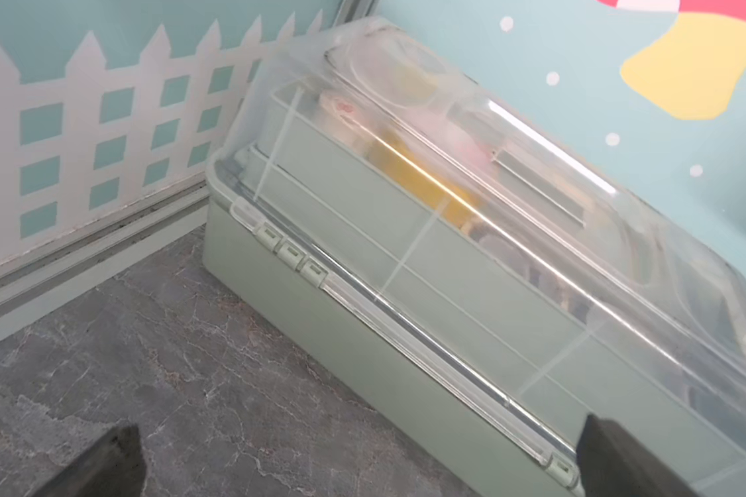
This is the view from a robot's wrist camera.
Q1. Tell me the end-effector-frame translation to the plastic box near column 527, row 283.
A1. right by 0.098m, down by 0.069m, forward by 0.146m

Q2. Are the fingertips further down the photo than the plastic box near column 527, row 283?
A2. yes

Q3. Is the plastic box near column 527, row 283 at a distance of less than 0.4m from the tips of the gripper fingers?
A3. yes

